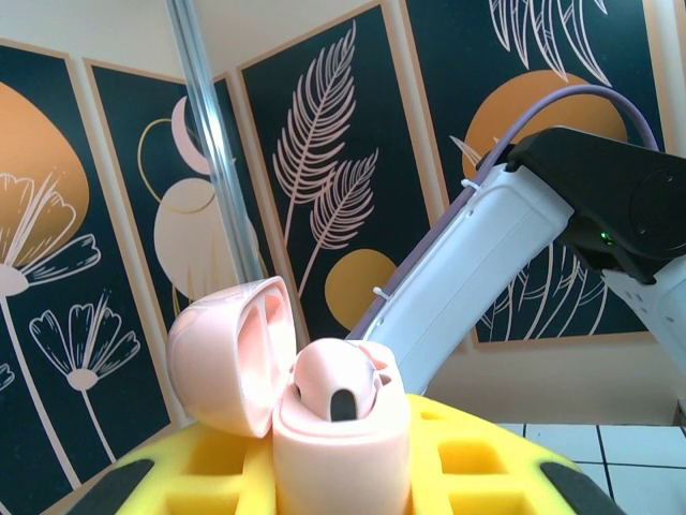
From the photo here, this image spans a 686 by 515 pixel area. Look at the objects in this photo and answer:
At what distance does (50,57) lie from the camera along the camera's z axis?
0.637 m

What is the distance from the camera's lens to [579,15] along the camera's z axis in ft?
1.948

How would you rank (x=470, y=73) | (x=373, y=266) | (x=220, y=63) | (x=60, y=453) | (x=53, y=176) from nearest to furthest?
(x=60, y=453)
(x=53, y=176)
(x=470, y=73)
(x=373, y=266)
(x=220, y=63)

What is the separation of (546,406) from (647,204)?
22.49 inches

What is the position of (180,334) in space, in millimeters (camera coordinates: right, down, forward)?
(-25, 12, 66)

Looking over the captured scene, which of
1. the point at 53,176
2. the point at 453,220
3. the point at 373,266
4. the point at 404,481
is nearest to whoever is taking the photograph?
the point at 404,481

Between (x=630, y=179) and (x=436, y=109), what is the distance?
1.626ft

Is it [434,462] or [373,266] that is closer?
[434,462]

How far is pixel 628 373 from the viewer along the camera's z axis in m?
0.659

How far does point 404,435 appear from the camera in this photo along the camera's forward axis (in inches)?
2.33

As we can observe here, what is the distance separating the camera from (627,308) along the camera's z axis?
643 millimetres

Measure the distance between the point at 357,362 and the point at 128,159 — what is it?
78.0 cm

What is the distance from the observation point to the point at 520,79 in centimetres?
64.2

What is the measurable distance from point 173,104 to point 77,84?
0.193 meters

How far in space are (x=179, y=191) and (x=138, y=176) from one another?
8.8cm

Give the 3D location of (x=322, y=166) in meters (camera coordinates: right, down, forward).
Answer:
(-0.036, -0.180, 0.820)

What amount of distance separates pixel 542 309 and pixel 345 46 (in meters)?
0.567

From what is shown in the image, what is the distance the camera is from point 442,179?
0.726 meters

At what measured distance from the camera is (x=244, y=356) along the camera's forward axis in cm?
6.8

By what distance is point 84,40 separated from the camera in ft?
2.265

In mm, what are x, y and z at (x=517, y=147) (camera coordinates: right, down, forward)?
(115, -73, 275)

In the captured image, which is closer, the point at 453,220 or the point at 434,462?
the point at 434,462

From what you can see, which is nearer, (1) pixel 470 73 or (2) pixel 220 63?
(1) pixel 470 73
